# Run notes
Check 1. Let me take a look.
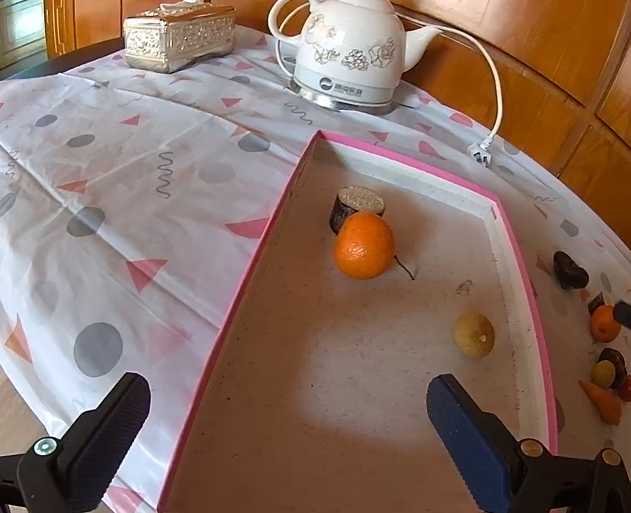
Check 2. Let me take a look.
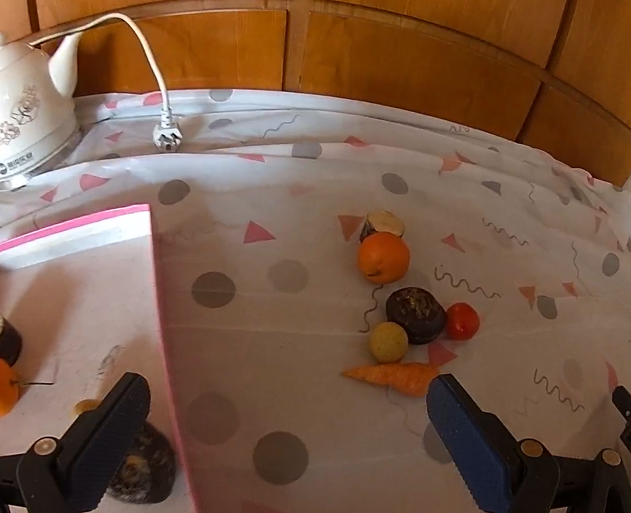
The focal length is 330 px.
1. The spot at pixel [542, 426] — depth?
I'd say 0.189 m.
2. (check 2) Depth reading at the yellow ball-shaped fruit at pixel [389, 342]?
That's 0.201 m.
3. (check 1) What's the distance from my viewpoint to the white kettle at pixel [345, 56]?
The white kettle at pixel [345, 56] sits about 0.360 m away.
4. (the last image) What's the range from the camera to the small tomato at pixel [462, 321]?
The depth is 0.221 m.
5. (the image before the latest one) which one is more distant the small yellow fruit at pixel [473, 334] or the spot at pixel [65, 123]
The spot at pixel [65, 123], by depth.
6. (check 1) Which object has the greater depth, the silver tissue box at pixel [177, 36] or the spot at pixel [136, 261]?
the silver tissue box at pixel [177, 36]
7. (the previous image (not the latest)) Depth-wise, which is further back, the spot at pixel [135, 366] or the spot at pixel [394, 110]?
the spot at pixel [394, 110]
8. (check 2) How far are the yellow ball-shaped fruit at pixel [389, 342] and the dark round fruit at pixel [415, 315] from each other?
Straight line: 0.029 m.
